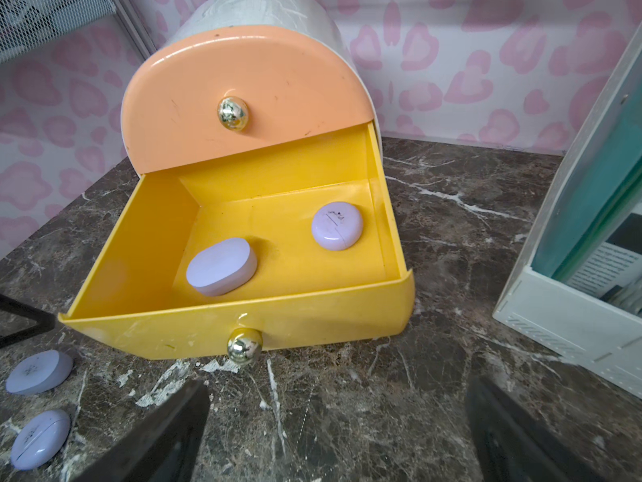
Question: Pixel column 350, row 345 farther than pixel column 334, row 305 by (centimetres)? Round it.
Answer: Around 14 cm.

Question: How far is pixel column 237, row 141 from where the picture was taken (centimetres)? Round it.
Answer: Around 23 cm.

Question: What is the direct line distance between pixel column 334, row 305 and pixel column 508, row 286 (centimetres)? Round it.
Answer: Around 22 cm.

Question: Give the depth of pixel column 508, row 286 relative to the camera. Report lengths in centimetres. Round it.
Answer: Around 27 cm.

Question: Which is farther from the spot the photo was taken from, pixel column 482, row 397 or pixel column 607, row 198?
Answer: Pixel column 607, row 198.

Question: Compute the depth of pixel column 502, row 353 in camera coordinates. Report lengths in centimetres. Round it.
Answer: Around 26 cm.

